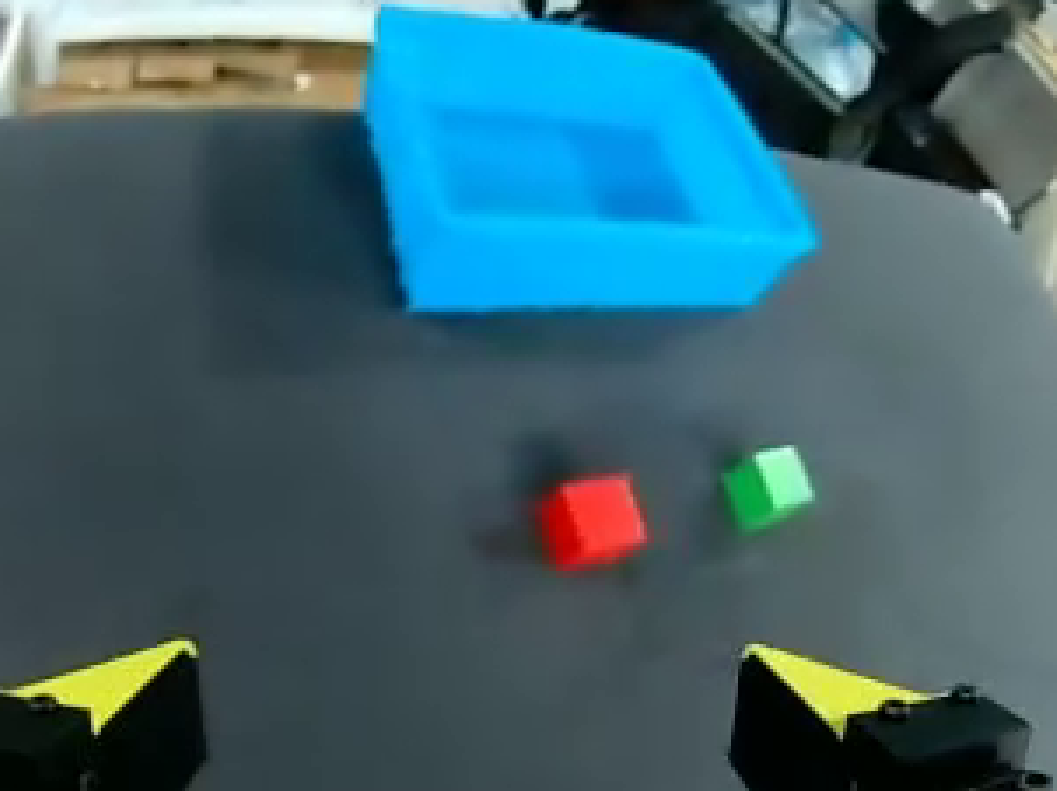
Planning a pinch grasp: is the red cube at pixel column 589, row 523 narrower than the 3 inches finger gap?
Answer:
Yep
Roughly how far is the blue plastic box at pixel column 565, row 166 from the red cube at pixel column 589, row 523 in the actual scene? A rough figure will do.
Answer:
10 inches
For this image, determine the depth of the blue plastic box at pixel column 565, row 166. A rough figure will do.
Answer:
17 inches
